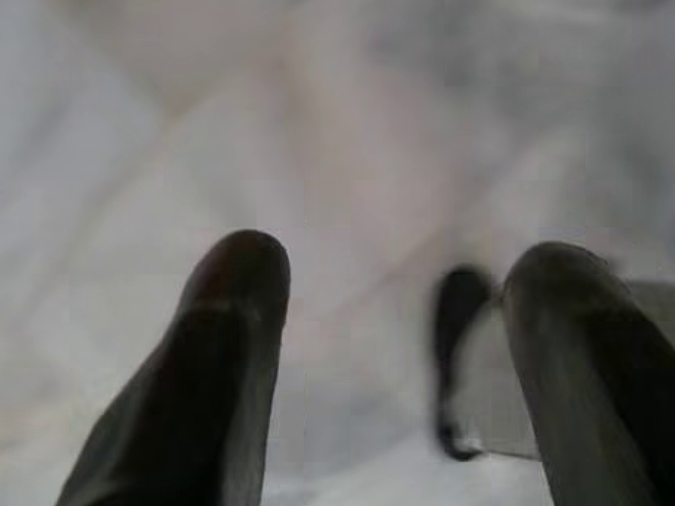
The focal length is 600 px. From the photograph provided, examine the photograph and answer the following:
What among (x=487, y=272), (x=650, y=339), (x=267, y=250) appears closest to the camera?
(x=650, y=339)

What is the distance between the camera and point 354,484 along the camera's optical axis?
2.044 ft

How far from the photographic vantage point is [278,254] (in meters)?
0.10

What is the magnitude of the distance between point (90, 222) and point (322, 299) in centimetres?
26.4

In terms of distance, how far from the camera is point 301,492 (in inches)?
24.72

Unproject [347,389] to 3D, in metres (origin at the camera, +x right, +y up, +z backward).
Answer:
(0.010, -0.142, -0.622)

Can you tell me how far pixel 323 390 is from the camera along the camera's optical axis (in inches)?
24.57

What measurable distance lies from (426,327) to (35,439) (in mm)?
439

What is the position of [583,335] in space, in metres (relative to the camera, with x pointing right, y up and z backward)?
(0.030, -0.010, -0.071)

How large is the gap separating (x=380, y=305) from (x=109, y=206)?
0.31 m

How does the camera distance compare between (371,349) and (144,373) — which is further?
(371,349)

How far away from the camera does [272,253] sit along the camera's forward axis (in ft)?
0.33

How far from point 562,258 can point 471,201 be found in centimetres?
53.0

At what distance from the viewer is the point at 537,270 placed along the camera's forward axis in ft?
0.30

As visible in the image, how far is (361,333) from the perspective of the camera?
62.0 centimetres

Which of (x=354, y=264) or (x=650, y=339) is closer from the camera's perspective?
(x=650, y=339)

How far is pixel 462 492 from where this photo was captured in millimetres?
614

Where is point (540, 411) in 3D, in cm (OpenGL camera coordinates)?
(2.9, -2.2, -8.3)

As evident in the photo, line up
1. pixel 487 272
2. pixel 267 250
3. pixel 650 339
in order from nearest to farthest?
pixel 650 339
pixel 267 250
pixel 487 272

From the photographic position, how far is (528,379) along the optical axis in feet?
0.29

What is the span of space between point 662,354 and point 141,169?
638 millimetres

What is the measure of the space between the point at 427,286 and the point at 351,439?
0.18 m
